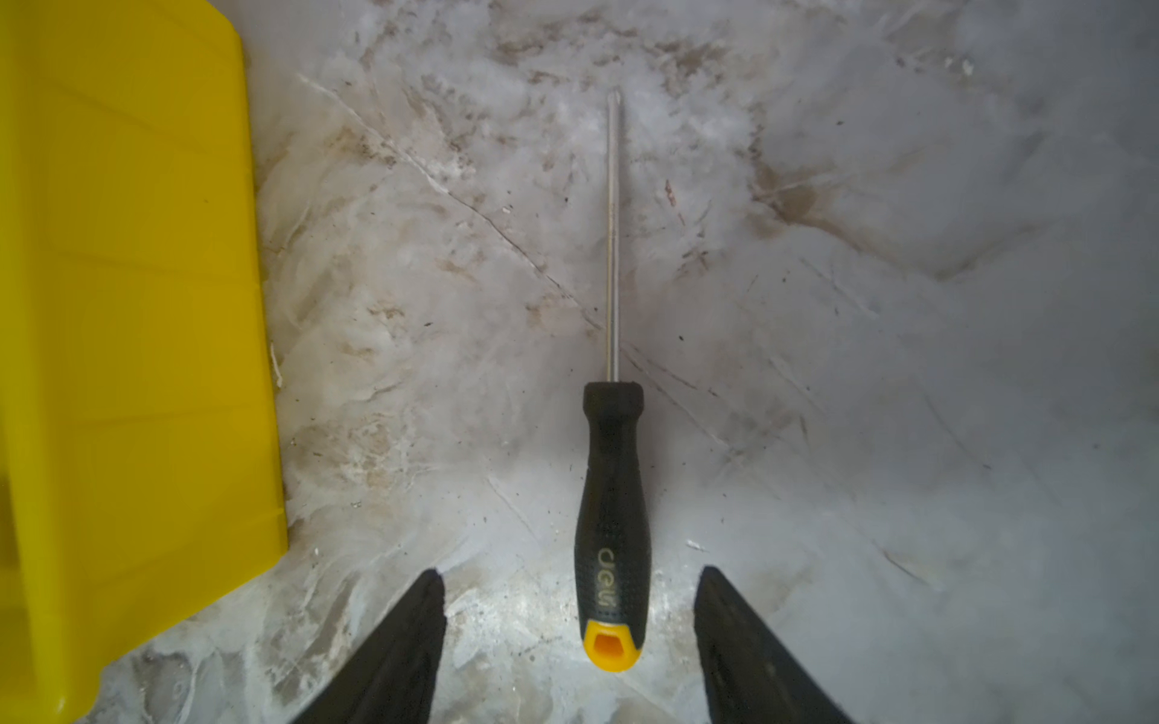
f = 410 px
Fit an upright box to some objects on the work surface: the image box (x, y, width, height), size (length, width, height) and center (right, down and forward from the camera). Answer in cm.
- black screwdriver: [575, 90, 76, 582]; [17.1, 2.3, 2.6]; [1.2, 0.4, 13.8] cm

